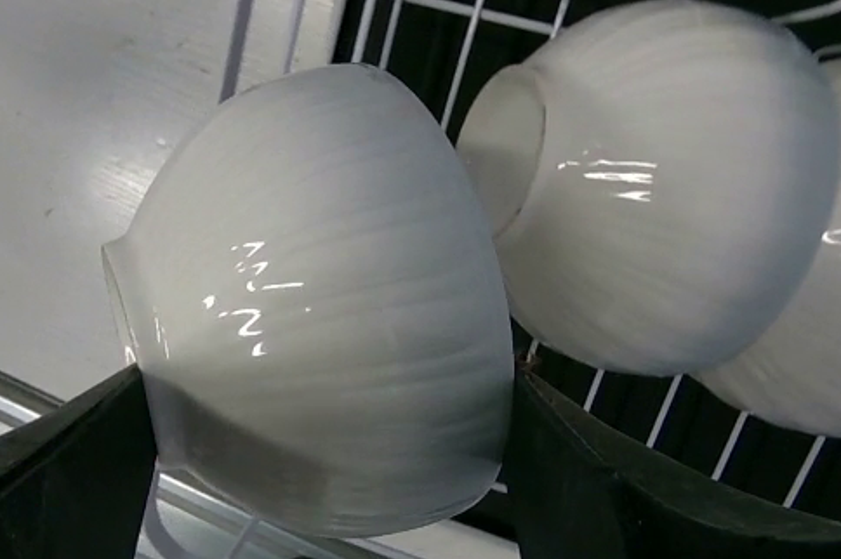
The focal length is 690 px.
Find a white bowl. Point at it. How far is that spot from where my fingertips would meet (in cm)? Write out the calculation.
Where the fingertips would meet: pixel (329, 379), depth: about 14.9 cm
White bowl: pixel (650, 164), depth: about 17.2 cm
Forward = object depth - fingertip depth = 17.2 - 14.9 = 2.3 cm
Right of the fingertips: about 8.0 cm
Down from the fingertips: about -5.2 cm
Distance = sqrt(forward^2 + right^2 + down^2) = sqrt(2.3^2 + 8.0^2 + (-5.2)^2) = 9.8 cm
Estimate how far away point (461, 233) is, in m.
0.13
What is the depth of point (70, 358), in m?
0.41
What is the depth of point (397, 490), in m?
0.13
